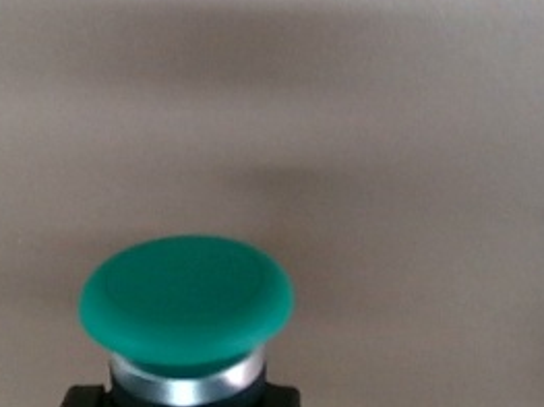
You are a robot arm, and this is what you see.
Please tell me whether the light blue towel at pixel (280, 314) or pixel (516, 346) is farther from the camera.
Light blue towel not visible.
